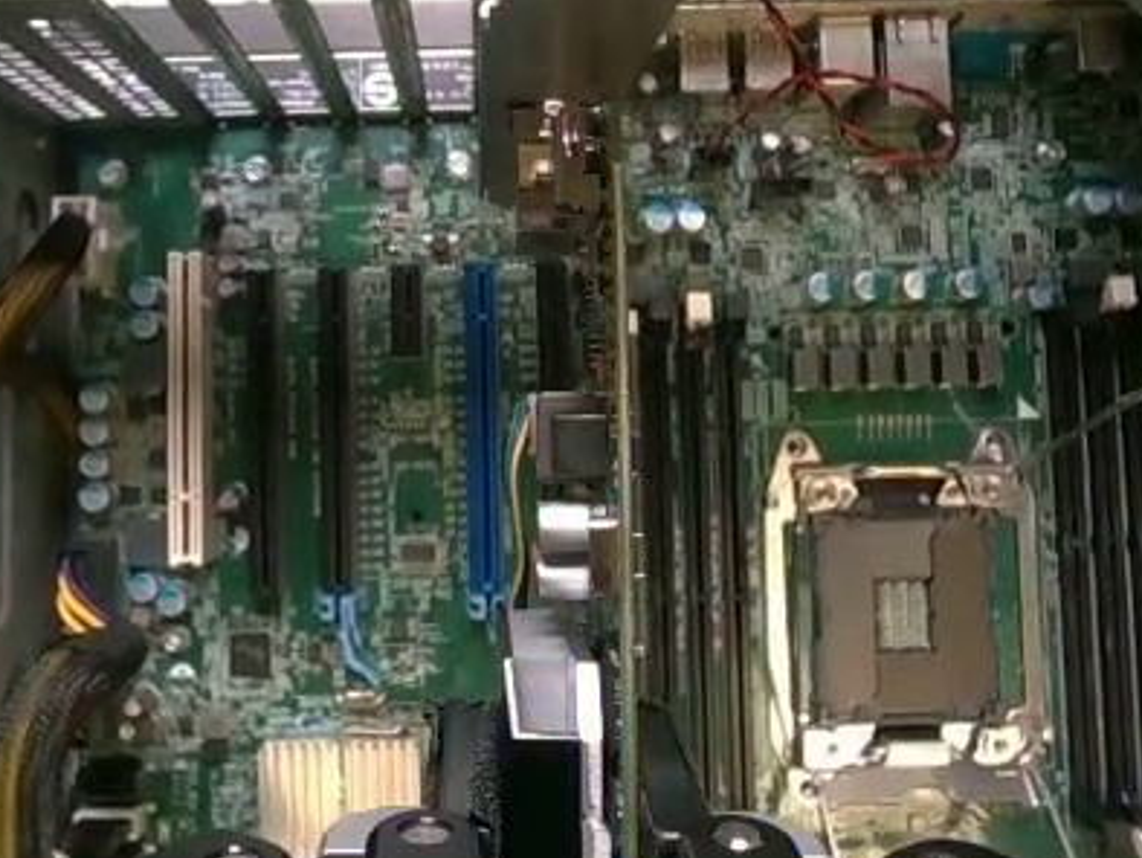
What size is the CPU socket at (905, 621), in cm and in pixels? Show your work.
Real span ≈ 8.7 cm
Edges: (905, 468), (905, 786)
Span in pixels = 786 - 468 = 318 px
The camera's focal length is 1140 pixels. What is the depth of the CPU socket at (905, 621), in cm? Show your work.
Depth = focal length * real span / span in pixels = 1140 * 8.7 / 318 = 31.2 cm
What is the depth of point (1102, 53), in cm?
30.5
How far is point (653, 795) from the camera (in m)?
0.11
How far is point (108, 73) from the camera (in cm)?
27.8
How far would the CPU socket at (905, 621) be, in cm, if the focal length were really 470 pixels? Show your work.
Depth = focal length * real span / span in pixels = 470 * 8.7 / 318 = 12.9 cm
